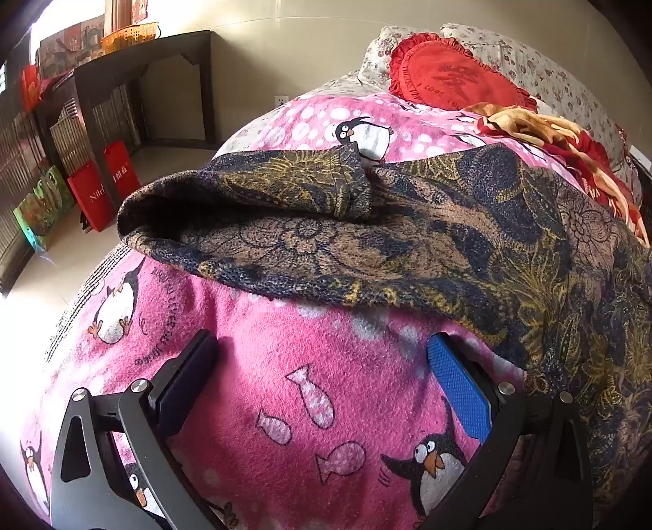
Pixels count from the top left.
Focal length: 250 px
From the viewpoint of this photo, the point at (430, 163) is 16.2cm away.
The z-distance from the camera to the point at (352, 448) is 7.3cm.
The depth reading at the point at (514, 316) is 8.5cm.
